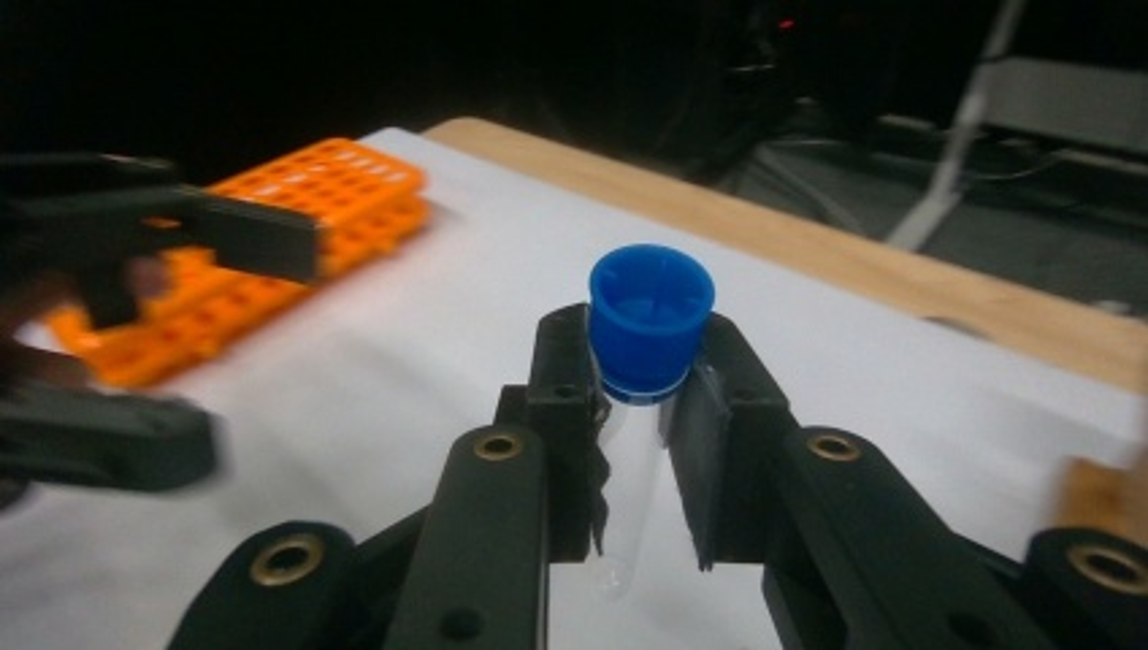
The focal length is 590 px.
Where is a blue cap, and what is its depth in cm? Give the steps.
Position in the image: (651, 288)
Edges: (646, 403), (654, 246)
Span in the image = √((654 - 646)² + (403 - 246)²) = 157 px
Actual span ≈ 2.3 cm
Distance from the camera = focal length × actual span / span in the image = 590 × 2.3 / 157 = 8.6 cm
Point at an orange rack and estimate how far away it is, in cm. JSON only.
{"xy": [337, 182], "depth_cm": 43.5}
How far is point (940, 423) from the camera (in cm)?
29.5
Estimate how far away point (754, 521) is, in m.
0.080
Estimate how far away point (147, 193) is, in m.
0.191
